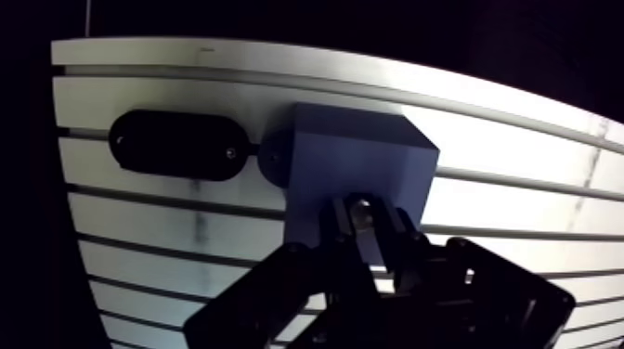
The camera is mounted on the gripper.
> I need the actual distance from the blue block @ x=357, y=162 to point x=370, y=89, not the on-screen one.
The direct distance between the blue block @ x=357, y=162 and point x=370, y=89 works out to 3.2 in.
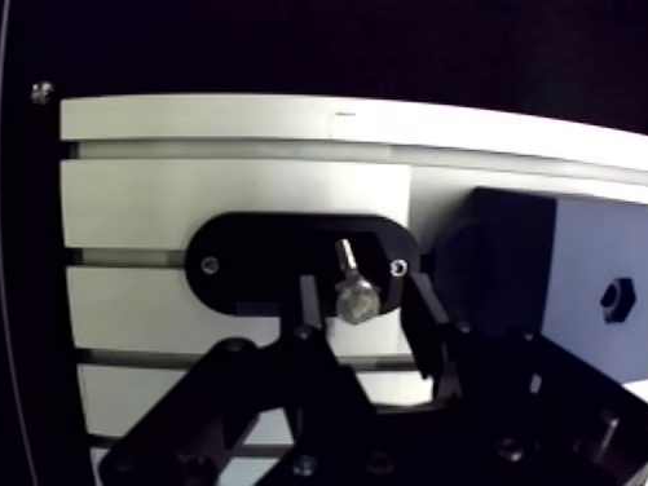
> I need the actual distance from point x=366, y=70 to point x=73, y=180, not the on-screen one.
The direct distance between point x=366, y=70 and point x=73, y=180 works out to 5.6 in.
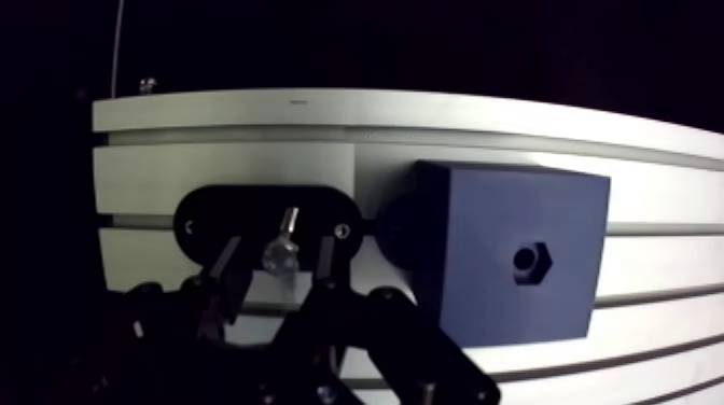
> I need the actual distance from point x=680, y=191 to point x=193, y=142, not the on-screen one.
The direct distance between point x=680, y=191 and point x=193, y=142 works out to 12.6 in.
